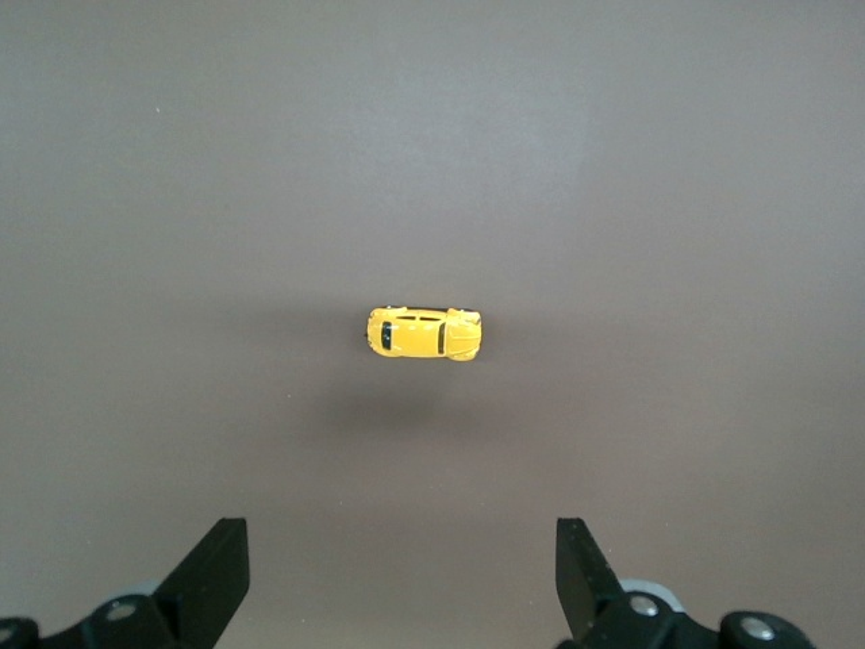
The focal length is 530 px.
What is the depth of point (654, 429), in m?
0.52
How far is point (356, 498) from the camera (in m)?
0.54
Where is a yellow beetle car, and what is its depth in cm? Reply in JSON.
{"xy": [410, 331], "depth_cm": 45.1}
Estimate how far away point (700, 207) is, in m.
0.47
